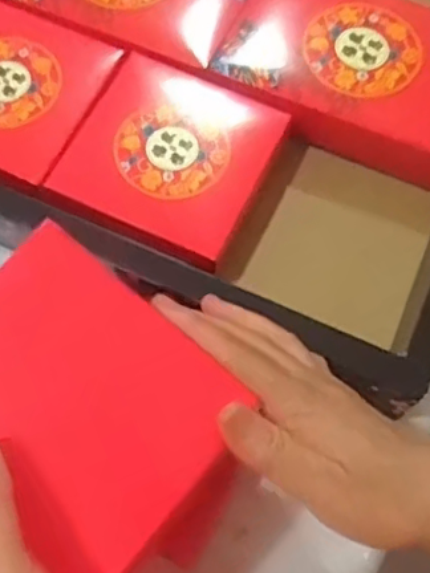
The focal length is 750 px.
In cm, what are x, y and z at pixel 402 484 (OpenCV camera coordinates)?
(8.2, 8.7, 32.4)

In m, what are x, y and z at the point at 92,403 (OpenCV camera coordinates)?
(-0.056, 0.053, 0.335)

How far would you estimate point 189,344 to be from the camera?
1.135 feet

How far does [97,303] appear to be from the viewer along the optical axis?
13.50 inches

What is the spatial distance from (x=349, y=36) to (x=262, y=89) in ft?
0.260

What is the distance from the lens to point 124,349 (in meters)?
0.342

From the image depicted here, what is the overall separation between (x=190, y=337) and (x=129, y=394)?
0.039m

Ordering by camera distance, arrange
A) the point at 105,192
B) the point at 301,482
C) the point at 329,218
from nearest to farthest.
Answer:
the point at 301,482 < the point at 105,192 < the point at 329,218

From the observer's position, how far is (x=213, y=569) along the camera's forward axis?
43.8cm

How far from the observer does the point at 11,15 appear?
554 mm

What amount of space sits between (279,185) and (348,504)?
290 millimetres

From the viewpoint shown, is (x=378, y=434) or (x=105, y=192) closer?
(x=378, y=434)

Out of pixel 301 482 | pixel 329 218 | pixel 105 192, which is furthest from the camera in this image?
pixel 329 218

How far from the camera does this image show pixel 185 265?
1.555 ft

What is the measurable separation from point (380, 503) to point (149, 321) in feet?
0.427

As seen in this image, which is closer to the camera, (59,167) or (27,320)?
(27,320)

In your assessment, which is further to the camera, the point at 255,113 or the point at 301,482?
the point at 255,113

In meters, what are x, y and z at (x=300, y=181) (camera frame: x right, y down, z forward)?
(0.063, -0.078, 0.559)

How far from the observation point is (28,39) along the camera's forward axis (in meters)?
0.547

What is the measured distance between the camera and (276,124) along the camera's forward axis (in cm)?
52.8

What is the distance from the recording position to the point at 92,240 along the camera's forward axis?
47.7 cm

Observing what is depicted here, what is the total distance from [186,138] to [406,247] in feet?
0.582

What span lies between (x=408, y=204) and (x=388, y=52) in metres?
0.111
